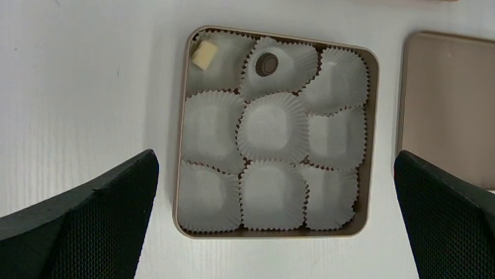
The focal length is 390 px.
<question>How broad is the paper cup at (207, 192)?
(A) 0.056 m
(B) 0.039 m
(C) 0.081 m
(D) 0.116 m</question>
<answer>(A) 0.056 m</answer>
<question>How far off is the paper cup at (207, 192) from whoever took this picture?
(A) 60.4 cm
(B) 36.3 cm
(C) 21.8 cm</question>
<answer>(B) 36.3 cm</answer>
